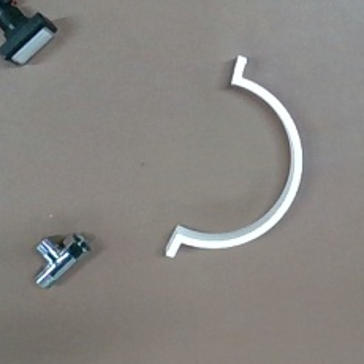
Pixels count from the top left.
depth to the white curved strip @ (x=296, y=165) (millimeters):
563
straight-line distance the surface at (x=5, y=141) to the white curved strip @ (x=296, y=165) (millimeters):
271
estimated depth of the surface at (x=220, y=249) (millimeters):
588
the surface at (x=5, y=141) depth estimate (millimeters):
576
depth to the surface at (x=152, y=84) (millimeters):
567
